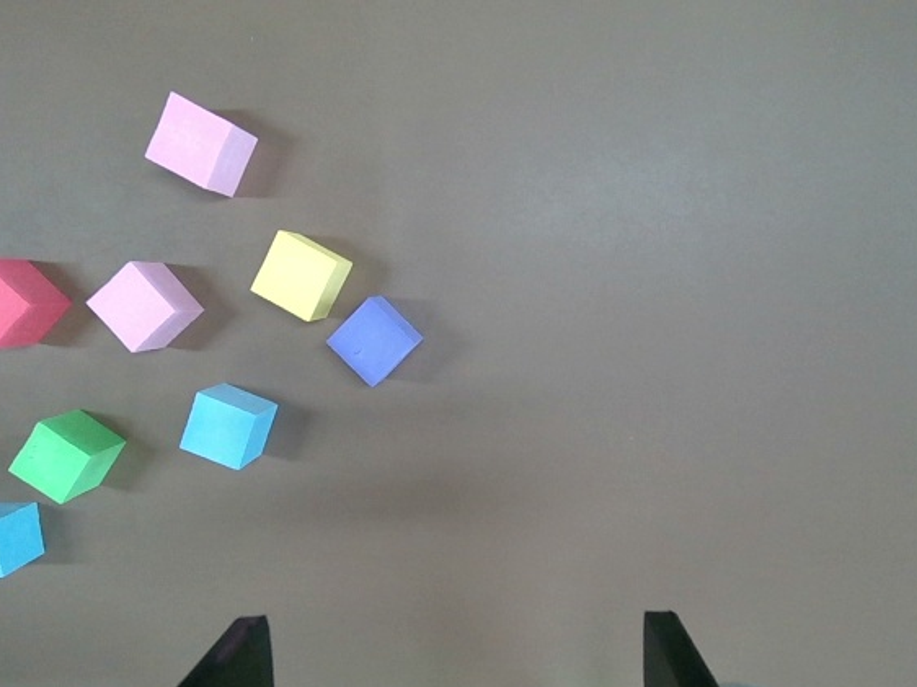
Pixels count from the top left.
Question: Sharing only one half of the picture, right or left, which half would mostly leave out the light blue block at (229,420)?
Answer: right

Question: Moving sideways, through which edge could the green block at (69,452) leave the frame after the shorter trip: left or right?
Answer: left

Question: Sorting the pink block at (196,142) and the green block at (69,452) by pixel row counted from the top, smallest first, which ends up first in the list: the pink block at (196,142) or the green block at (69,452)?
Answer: the pink block

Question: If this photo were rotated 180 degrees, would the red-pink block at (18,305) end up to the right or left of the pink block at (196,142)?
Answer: right

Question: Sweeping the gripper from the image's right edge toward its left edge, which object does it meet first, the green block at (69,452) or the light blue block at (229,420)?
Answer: the light blue block

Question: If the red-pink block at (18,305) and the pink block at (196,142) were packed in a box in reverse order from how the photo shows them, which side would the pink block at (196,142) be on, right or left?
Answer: left

